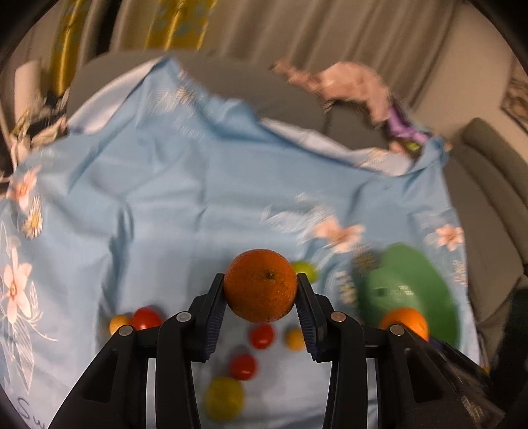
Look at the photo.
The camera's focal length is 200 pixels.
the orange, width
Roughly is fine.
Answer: 4 cm.
